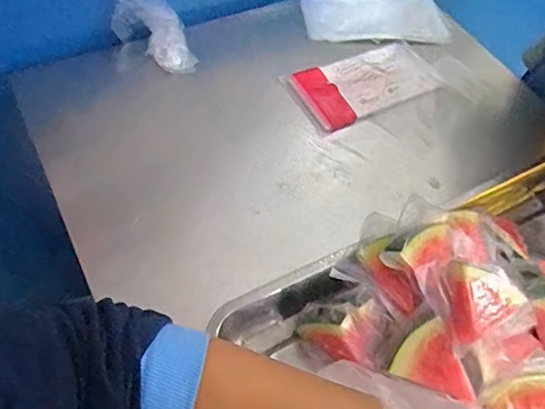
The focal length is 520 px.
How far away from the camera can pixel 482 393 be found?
1.603 ft

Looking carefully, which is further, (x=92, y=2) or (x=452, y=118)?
(x=452, y=118)

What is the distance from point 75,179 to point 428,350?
0.581 m

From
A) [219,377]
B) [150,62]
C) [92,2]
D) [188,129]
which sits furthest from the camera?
[188,129]

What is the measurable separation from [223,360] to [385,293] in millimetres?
283

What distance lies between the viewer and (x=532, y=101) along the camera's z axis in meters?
0.815

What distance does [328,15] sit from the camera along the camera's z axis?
83.1cm

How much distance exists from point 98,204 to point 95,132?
0.135 meters

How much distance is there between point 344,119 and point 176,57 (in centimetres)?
28.2

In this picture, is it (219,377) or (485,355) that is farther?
(485,355)

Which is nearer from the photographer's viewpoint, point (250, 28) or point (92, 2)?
point (92, 2)

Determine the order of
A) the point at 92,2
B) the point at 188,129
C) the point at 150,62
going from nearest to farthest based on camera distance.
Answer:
the point at 92,2, the point at 150,62, the point at 188,129

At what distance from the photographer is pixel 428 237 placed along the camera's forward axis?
0.525 metres

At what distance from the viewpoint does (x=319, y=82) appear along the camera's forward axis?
2.439 ft

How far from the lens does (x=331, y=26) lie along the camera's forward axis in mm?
834

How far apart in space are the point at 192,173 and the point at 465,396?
1.970ft

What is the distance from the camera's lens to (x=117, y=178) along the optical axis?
2.823 feet

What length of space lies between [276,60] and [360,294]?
56.0 centimetres

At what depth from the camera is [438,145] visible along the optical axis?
30.45 inches

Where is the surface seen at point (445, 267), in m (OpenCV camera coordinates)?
(0.162, 0.059, 0.511)

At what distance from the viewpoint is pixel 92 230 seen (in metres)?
0.889

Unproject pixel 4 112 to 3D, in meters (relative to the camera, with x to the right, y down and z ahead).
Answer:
(-0.375, -0.129, 0.691)

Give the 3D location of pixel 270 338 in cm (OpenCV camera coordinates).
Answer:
(-0.2, 12.7, 49.8)
